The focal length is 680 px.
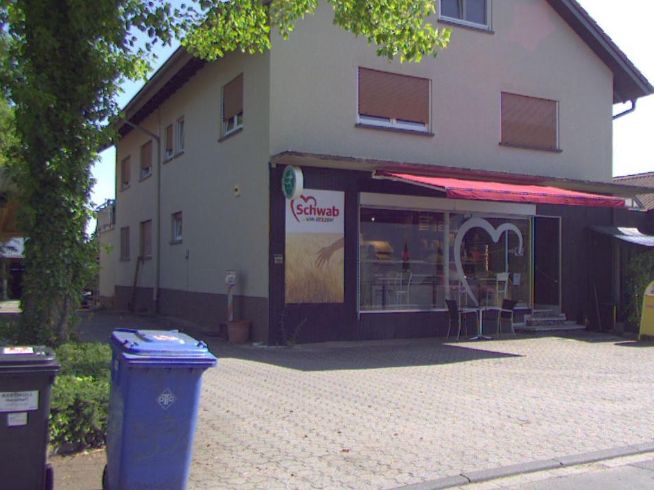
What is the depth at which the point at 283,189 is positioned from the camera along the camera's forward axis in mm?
13510

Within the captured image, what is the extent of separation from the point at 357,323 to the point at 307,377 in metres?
5.16

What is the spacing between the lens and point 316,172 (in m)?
14.2

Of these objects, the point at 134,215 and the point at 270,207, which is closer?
the point at 270,207

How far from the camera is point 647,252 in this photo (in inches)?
655

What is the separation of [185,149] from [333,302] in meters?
7.01

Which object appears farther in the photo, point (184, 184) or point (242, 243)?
point (184, 184)

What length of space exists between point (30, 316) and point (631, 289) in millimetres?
13979

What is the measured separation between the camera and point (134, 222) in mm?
24445

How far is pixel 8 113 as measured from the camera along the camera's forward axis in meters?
7.40

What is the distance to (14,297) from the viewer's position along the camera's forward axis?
23.3 feet

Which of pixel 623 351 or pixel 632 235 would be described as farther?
pixel 632 235

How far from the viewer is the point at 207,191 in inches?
669

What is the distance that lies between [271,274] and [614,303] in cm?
1009

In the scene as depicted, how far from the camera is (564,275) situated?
17.5 metres

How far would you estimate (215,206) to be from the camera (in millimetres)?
16408

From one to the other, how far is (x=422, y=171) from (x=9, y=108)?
29.2 ft

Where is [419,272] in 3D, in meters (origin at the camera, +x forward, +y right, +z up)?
(18.51, 2.51, -0.72)

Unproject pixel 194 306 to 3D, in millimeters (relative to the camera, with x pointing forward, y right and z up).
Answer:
(17850, -3473, -1546)

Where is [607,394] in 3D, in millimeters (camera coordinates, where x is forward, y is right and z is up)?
(8707, 3619, -1861)

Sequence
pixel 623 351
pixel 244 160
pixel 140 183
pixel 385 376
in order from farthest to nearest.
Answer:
pixel 140 183 > pixel 244 160 > pixel 623 351 > pixel 385 376

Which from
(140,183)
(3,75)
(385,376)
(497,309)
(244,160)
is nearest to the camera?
(3,75)

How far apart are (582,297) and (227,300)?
938cm
